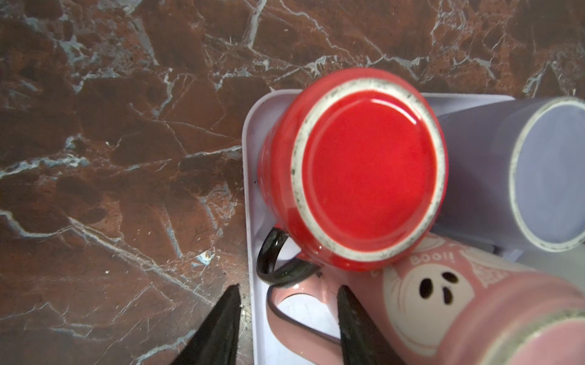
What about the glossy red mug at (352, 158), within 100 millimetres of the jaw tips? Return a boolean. true
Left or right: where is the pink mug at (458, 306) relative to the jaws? right
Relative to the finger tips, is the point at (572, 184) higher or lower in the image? higher
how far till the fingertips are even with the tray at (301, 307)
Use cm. 4.8 centimetres
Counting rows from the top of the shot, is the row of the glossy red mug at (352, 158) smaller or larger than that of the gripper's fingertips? smaller
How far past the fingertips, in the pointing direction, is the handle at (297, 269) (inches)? 0.3 inches
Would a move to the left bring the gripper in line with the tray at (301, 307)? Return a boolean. false
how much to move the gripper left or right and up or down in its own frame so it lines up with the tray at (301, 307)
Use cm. 1.0 centimetres to the right, 7.7 centimetres down
